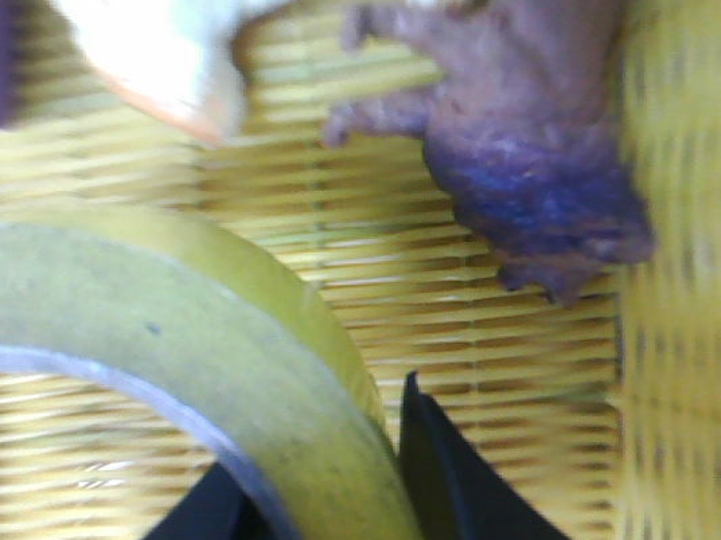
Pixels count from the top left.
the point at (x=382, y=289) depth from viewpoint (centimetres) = 17.6
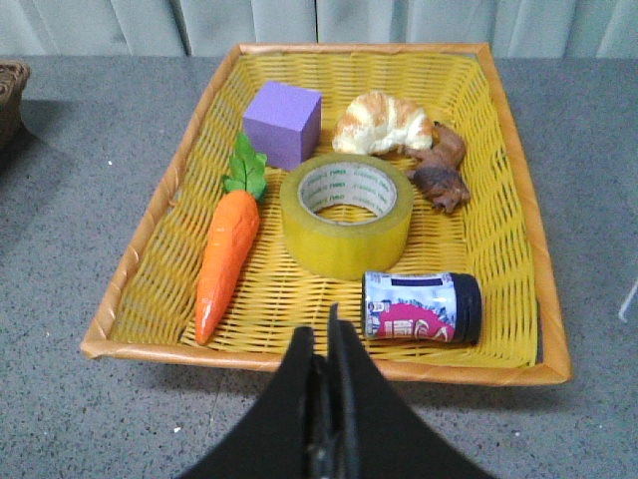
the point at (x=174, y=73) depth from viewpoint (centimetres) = 68.2
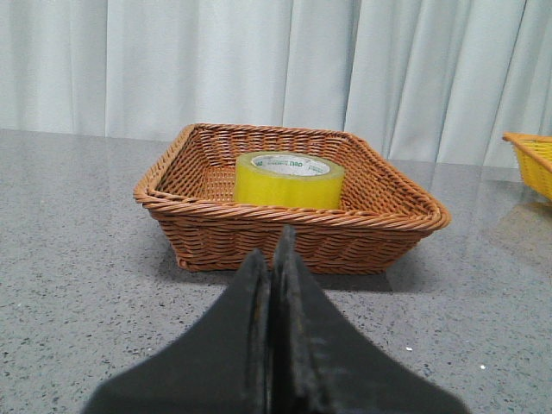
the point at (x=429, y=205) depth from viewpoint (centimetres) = 34.1
